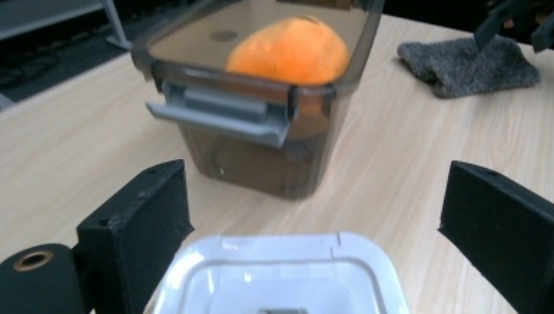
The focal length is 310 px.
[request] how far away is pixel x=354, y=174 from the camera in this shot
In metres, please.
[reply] approx. 0.307 m
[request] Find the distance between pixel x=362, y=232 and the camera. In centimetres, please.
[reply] approx. 25.9 cm
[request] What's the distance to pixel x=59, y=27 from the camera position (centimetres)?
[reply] approx. 205.0 cm
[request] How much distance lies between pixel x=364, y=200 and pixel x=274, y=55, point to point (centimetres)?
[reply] approx. 15.3 cm
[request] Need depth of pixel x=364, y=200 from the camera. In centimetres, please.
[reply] approx. 28.3 cm
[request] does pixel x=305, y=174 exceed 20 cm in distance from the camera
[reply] yes
